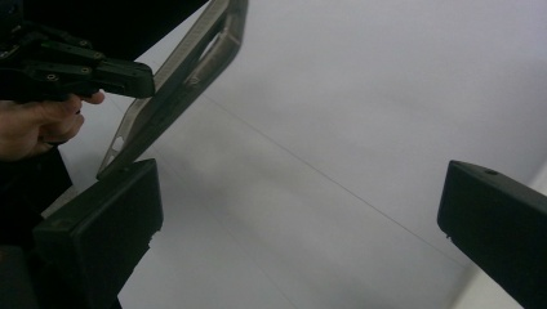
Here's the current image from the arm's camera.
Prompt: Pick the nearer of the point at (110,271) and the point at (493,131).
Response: The point at (110,271).

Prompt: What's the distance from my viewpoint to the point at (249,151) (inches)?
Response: Around 11.4 inches.

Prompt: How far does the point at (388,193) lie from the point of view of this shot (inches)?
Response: Around 8.5 inches.

